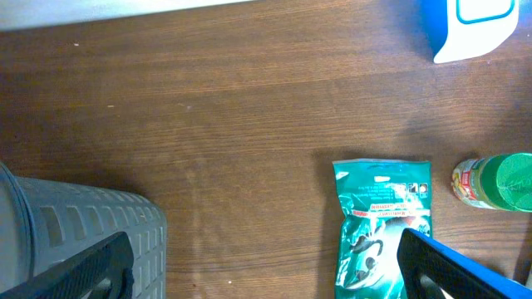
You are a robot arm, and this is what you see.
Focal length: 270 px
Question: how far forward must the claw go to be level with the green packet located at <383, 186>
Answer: Around 223 millimeters to go.

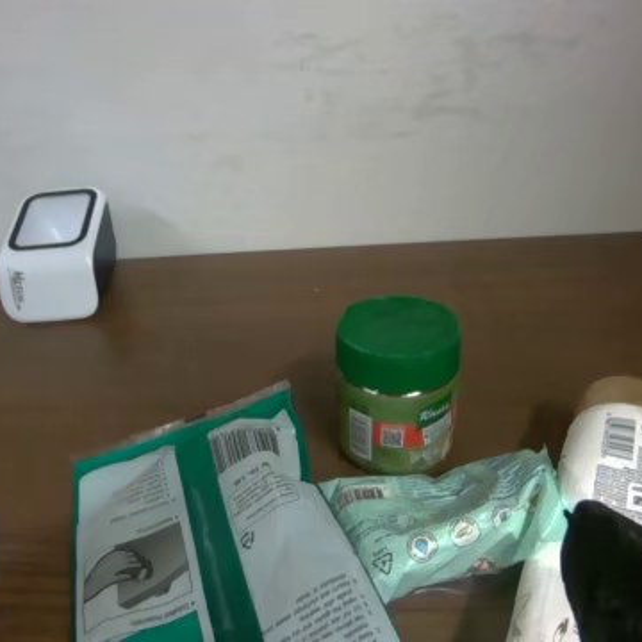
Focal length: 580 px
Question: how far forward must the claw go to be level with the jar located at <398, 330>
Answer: Around 206 millimeters to go.

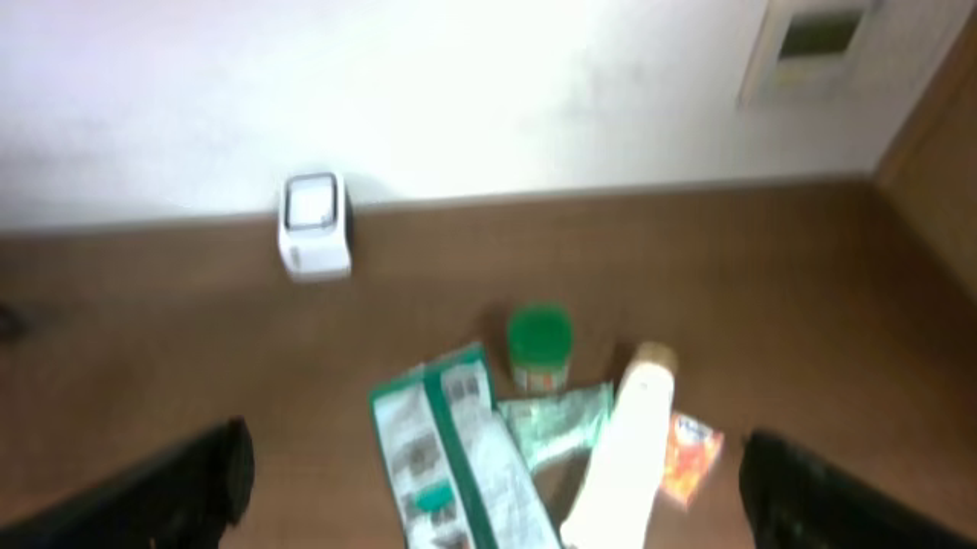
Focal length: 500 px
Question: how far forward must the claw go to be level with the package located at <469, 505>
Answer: Around 252 millimeters to go.

